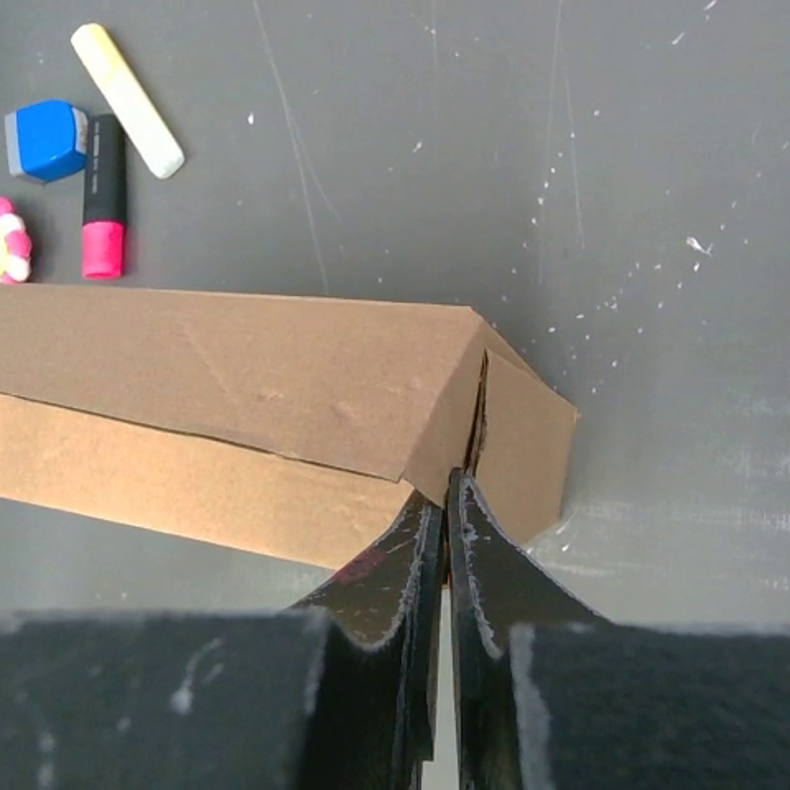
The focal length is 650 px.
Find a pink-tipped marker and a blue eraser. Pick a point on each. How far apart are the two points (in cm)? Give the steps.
Pink-tipped marker: pixel (107, 152), depth ≈ 40.7 cm
Blue eraser: pixel (48, 130), depth ≈ 41.1 cm
Offset in the image plane ≈ 4.4 cm
Depth offset = 41.1 - 40.7 = 0.4 cm
Distance = sqrt(offset in the image plane^2 + depth offset^2) = sqrt(4.4^2 + 0.4^2) = 4.4 cm
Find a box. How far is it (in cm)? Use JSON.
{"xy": [272, 427], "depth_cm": 16.6}
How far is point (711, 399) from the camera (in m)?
0.312
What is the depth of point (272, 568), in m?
0.377
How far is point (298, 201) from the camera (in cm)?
38.0
